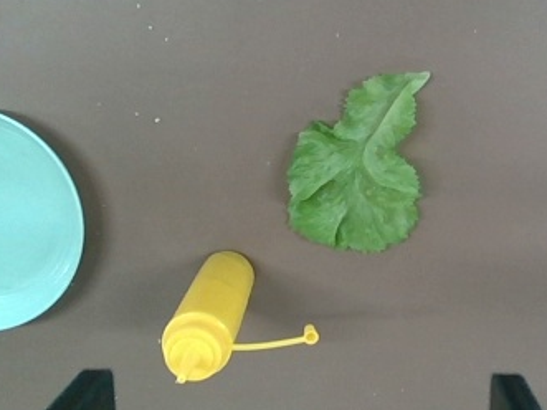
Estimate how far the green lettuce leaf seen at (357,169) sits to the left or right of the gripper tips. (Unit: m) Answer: right 0.020 meters
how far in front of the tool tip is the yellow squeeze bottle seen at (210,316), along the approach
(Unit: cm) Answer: 26.3 centimeters
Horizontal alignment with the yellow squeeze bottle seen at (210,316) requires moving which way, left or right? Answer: left
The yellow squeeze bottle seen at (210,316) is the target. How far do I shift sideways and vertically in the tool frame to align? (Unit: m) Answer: left 0.082 meters; down 0.079 meters
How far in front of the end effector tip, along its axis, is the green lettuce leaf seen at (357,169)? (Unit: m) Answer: 0.380 meters
